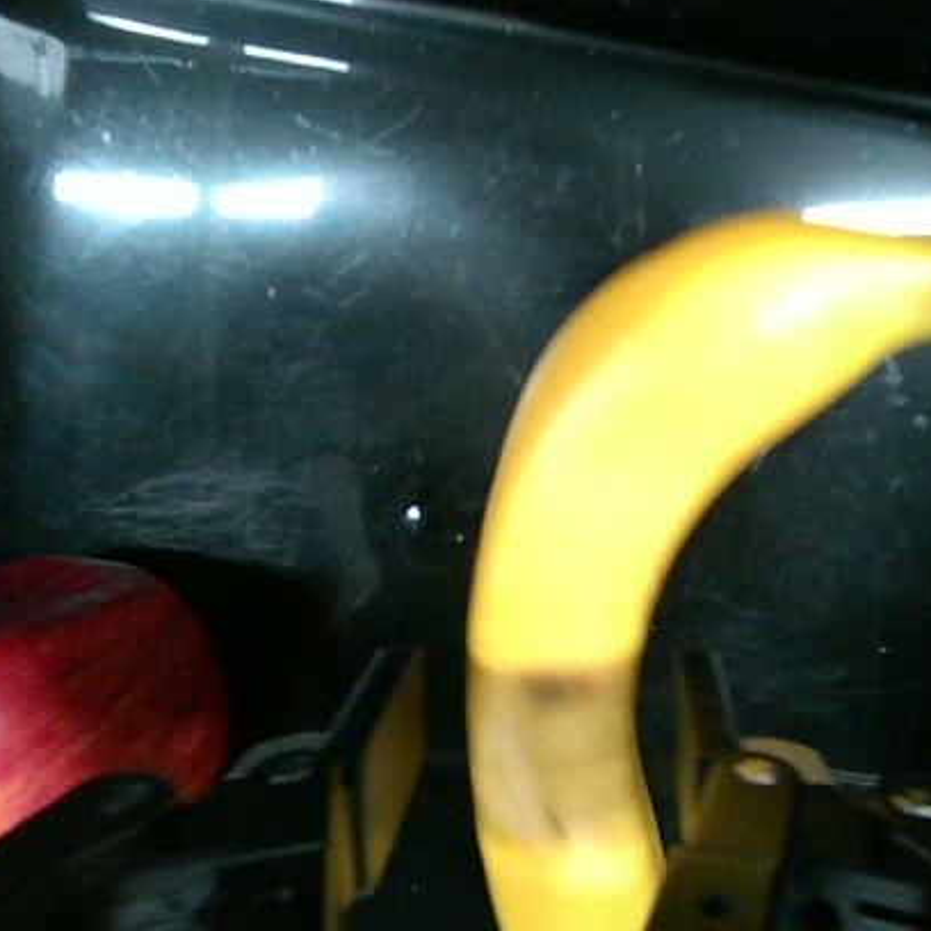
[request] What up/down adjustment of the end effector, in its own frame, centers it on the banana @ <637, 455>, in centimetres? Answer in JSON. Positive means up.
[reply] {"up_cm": 5.4}
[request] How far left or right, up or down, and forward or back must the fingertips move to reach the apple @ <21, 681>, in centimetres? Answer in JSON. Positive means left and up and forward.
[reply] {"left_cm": 8.4, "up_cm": 1.7, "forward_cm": -2.0}
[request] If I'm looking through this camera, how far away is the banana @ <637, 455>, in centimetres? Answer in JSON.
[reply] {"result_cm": 14.5}
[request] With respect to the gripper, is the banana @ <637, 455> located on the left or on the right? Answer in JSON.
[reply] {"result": "right"}
